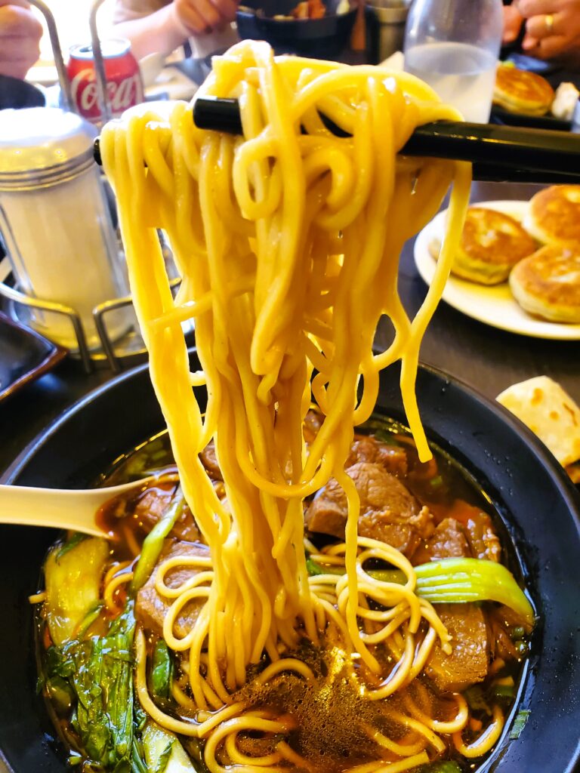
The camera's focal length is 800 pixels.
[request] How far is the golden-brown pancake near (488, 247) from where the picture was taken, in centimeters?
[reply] 67.6 centimeters
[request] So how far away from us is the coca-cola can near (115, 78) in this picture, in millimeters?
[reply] 689 millimeters
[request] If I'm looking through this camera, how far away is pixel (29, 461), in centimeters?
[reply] 51.2 centimeters
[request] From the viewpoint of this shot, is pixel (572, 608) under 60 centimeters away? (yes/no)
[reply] yes
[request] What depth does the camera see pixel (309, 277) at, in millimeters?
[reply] 383 millimeters
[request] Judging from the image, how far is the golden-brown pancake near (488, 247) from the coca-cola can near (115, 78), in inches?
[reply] 13.9 inches
